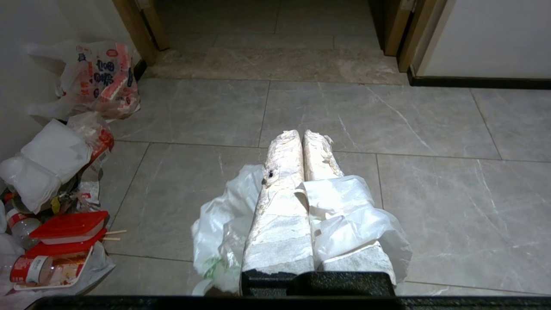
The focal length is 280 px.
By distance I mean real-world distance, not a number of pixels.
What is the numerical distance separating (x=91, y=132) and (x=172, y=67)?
499mm

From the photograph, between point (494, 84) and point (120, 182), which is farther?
point (494, 84)

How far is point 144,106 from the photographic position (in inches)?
44.67

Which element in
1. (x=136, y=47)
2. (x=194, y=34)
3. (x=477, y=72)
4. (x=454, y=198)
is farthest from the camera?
(x=194, y=34)

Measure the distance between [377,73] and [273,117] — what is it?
500 millimetres

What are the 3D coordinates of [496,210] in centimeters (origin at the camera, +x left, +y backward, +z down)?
(-63.9, -79.8, 15.5)

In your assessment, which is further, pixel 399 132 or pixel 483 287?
pixel 399 132

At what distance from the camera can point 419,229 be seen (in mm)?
775

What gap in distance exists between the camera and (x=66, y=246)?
726mm

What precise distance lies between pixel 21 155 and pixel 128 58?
478mm

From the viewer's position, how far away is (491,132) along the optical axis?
0.965m

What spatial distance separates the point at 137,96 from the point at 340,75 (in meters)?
0.842

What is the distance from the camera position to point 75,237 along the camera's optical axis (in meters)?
0.732

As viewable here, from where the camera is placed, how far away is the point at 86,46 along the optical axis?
996 mm

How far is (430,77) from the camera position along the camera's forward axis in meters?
1.089

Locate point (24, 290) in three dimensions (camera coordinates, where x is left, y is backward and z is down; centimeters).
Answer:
(60.8, -67.5, 32.4)

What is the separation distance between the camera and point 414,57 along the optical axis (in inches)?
43.21
